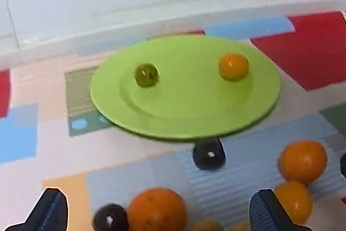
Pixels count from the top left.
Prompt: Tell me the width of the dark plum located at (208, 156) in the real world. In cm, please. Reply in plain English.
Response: It measures about 2.8 centimeters.

